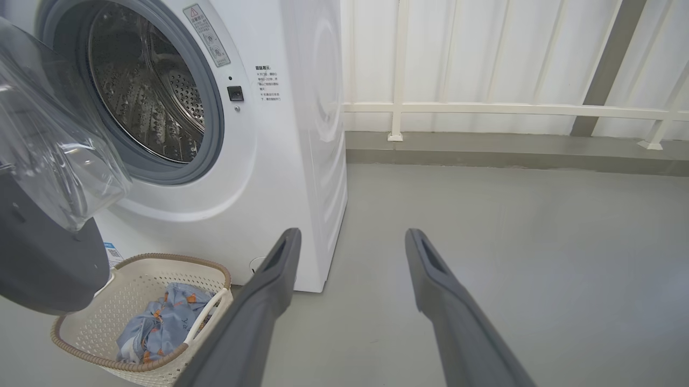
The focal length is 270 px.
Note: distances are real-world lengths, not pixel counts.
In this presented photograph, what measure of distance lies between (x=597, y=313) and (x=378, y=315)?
0.454 metres

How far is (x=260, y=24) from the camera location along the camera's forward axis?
0.325 m

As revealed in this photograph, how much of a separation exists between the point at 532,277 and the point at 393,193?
0.494 metres

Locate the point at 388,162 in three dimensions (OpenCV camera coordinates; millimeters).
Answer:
(205, -139, 1215)

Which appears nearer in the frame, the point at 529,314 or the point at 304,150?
the point at 304,150

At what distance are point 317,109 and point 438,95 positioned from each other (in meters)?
0.871

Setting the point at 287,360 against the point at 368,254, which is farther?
the point at 368,254

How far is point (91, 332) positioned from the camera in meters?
0.474

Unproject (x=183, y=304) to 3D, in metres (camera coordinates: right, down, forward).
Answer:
(-0.320, 0.224, 0.524)

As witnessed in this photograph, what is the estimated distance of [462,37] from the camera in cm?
103.7

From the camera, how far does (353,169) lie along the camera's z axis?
118.7 cm

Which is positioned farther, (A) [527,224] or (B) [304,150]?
(A) [527,224]

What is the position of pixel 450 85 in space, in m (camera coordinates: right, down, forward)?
(0.459, -0.462, 1.136)

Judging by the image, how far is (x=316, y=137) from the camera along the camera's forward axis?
48.9 centimetres

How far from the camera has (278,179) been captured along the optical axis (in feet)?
1.441

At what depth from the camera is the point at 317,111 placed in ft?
1.591

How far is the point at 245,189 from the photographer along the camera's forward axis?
461mm

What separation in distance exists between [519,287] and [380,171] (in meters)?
0.680

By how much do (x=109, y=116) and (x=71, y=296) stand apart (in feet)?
1.375

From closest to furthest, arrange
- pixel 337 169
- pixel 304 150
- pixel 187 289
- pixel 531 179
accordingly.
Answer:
1. pixel 304 150
2. pixel 187 289
3. pixel 337 169
4. pixel 531 179

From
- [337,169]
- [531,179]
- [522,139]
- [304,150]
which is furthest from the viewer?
[522,139]

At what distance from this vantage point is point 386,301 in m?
0.590

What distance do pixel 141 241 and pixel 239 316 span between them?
67.4 cm
